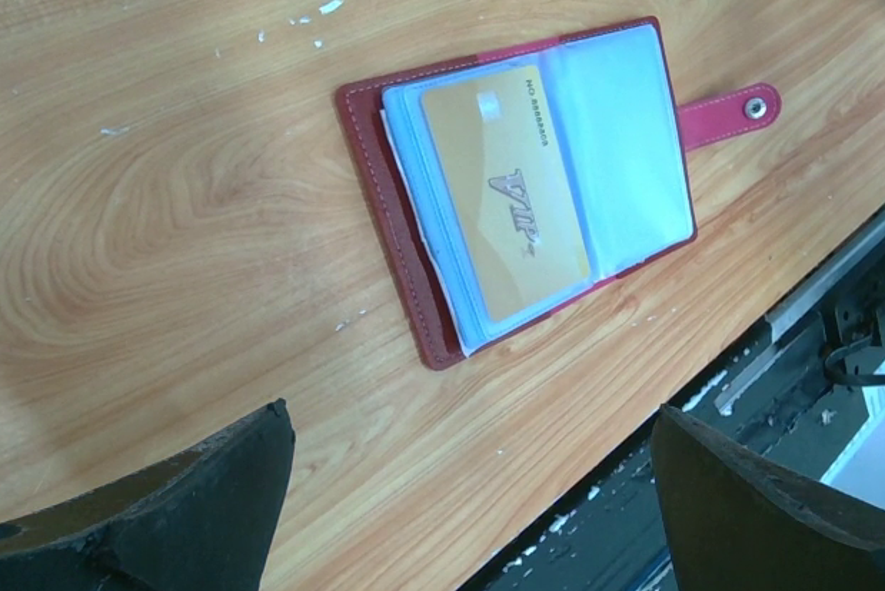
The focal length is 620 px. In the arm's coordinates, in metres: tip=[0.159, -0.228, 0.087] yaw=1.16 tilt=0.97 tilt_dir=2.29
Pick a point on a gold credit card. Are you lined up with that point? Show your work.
Gold credit card: pixel (486, 112)
Going straight down, the gripper lands at: (352, 385)
Offset right in the image ≈ 0.045 m
Offset up in the image ≈ 0.099 m
Image right, in the arm's axes = (cos(yaw), sin(yaw)) = (cos(1.16), sin(1.16)) = (0.399, 0.917)
Image up, in the arm's axes = (-sin(yaw), cos(yaw)) = (-0.917, 0.399)
Move = offset right * image right + offset up * image up = 0.045 * (0.399, 0.917) + 0.099 * (-0.917, 0.399) = (-0.073, 0.081) m
Target = tip + move = (0.159, -0.228) + (-0.073, 0.081) = (0.086, -0.147) m
Distance to move = sqrt((-0.073)^2 + 0.081^2) = 0.109 m
Lined up (within 0.02 m)? 0.109 >= 0.02, so no
